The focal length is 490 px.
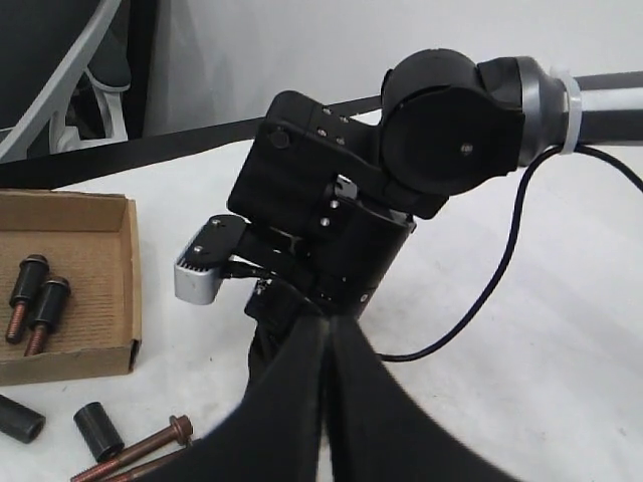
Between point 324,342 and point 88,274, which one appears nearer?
point 324,342

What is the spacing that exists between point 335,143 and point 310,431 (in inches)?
7.55

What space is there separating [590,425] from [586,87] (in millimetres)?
335

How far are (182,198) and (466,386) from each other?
13.19 inches

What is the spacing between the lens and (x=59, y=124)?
785 mm

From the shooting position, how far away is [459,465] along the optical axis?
62 mm

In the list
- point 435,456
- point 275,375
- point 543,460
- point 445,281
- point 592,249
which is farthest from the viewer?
point 592,249

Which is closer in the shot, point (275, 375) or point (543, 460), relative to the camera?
point (275, 375)

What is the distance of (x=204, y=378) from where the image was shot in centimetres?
37.5

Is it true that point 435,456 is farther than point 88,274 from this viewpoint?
No

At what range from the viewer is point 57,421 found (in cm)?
32.2

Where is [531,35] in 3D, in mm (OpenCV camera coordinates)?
(303, -266, 723)

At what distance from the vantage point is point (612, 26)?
0.65 meters

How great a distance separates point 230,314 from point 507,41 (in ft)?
1.95

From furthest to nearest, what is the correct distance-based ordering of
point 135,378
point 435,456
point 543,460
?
point 543,460
point 135,378
point 435,456

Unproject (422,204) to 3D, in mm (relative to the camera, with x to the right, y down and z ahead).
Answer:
(54, -8, 267)

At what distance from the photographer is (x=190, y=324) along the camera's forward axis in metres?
0.41

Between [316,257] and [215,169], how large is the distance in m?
0.34

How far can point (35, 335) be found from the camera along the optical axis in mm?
348

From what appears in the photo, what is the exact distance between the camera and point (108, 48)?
906mm

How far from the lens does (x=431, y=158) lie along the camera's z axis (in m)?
0.24

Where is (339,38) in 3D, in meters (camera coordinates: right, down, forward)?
(0.033, -0.358, 0.983)

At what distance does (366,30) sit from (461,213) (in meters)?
0.45
